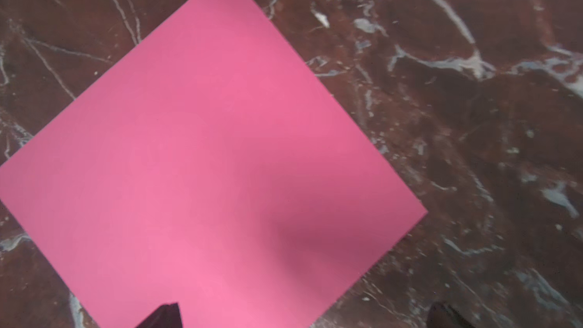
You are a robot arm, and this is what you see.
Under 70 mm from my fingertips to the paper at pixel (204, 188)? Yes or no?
No.

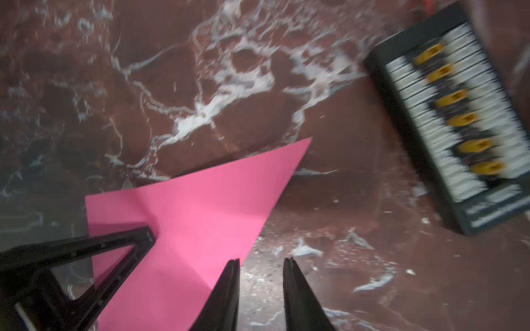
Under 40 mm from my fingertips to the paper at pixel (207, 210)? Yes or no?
No.

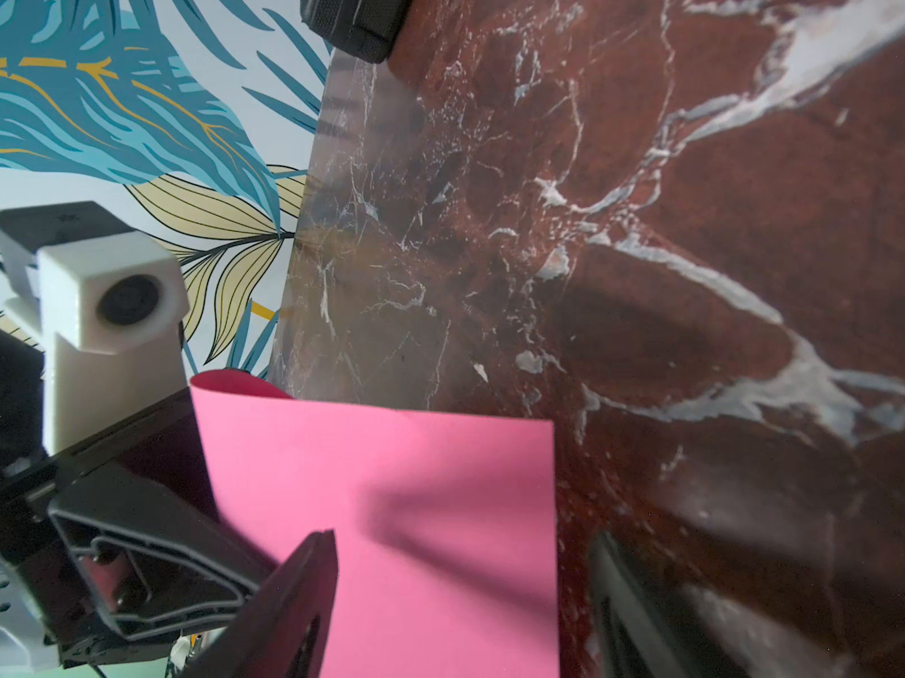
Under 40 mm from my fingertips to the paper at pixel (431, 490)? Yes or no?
Yes.

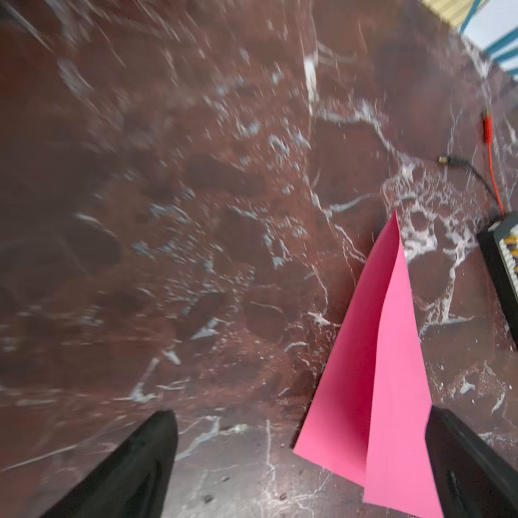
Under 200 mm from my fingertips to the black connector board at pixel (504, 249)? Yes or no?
No.

